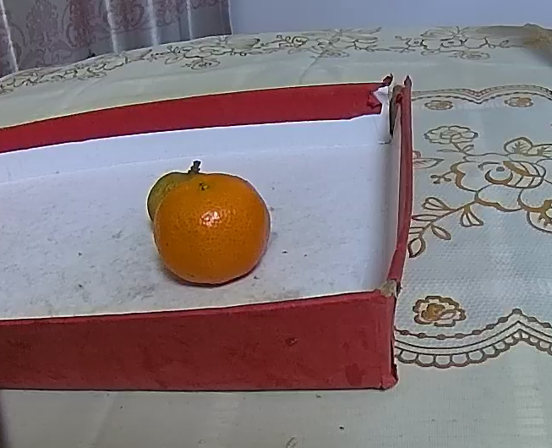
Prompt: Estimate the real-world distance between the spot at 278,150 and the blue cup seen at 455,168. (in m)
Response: I can't answer that: there isn't a blue cup in the photo.

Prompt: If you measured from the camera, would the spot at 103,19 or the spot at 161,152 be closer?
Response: Pretty sure it's the spot at 161,152.

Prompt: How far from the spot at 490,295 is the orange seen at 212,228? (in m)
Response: Looks like 0.100 m.

